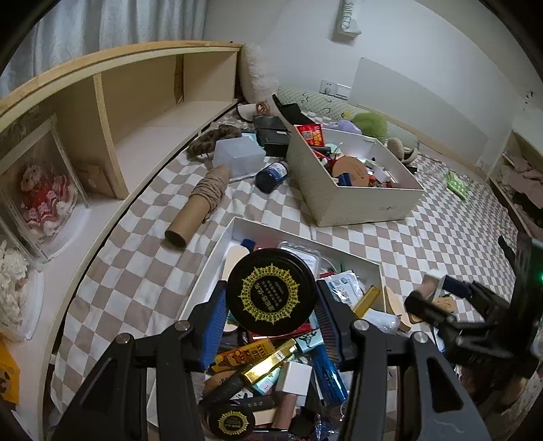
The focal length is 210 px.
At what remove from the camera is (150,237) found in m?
0.316

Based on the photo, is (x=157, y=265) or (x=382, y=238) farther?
(x=382, y=238)

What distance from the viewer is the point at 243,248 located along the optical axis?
0.316m

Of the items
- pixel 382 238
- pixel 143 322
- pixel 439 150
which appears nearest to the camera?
pixel 143 322

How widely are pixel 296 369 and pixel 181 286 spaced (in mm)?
190

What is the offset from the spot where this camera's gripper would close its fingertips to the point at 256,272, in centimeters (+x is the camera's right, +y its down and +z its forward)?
(-0.6, -1.4, -2.4)

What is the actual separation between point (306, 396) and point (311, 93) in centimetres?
118.9

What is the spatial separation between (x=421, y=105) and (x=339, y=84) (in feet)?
1.771

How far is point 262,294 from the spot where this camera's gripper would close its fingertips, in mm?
27

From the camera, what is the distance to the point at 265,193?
455mm

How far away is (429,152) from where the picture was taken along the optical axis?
3.117ft

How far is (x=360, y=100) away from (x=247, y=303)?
1.273m

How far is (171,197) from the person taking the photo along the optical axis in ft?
1.268

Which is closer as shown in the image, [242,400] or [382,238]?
[242,400]

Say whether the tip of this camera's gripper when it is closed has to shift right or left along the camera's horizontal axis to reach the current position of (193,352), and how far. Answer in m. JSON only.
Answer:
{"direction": "left", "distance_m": 0.029}

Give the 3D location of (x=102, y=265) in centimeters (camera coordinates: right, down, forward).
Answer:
(-27.6, 5.5, 26.0)

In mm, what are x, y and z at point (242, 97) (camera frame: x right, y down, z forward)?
(-129, -649, 846)

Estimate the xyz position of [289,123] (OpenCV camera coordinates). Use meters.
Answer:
(0.070, -0.385, 0.665)

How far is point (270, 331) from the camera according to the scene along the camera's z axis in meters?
0.100

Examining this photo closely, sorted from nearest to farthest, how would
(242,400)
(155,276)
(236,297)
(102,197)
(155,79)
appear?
(236,297) < (242,400) < (155,276) < (102,197) < (155,79)

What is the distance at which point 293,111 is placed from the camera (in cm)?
69.9

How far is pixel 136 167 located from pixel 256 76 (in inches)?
24.73

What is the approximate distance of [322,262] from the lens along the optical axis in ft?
1.105

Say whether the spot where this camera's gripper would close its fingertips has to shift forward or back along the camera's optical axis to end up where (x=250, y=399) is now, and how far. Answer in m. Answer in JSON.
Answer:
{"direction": "forward", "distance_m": 0.046}

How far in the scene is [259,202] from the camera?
0.430m

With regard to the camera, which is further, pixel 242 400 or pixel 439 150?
pixel 439 150

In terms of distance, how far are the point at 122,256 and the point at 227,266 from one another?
18.4 centimetres
